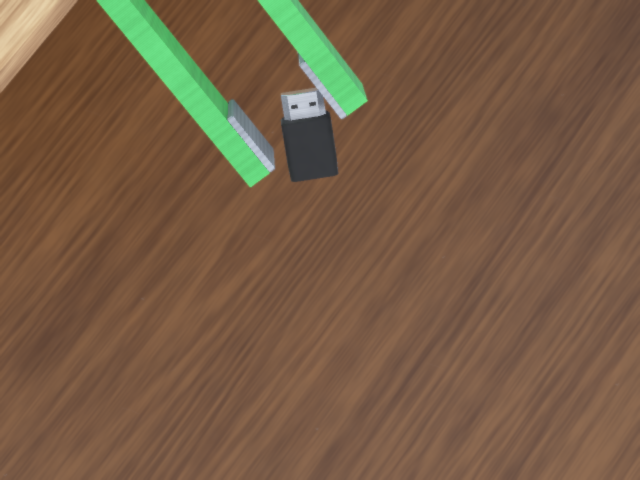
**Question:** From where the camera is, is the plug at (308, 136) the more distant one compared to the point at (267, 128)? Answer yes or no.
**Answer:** No.

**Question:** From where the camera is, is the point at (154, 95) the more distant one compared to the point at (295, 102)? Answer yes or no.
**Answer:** Yes.

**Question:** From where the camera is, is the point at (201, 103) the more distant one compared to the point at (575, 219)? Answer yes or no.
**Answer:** No.

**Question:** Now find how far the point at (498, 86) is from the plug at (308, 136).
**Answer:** 105 cm.

